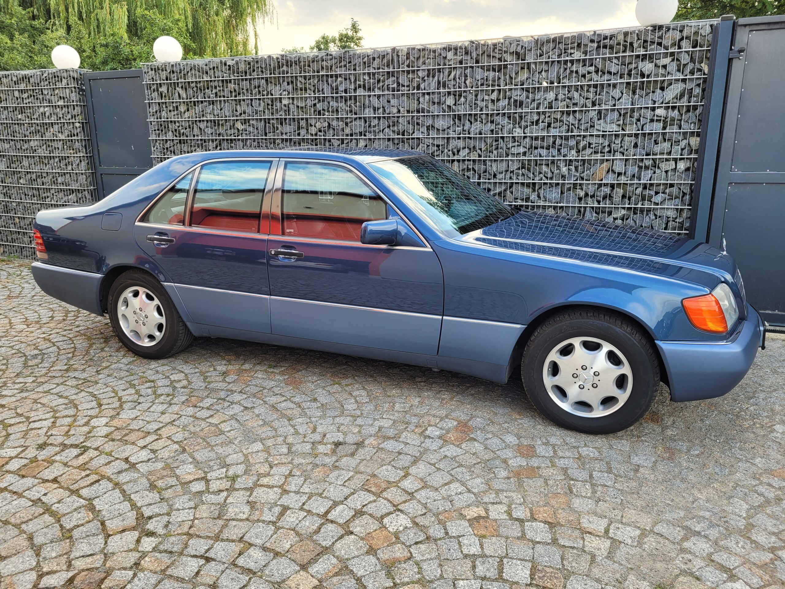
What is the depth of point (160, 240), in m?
3.882
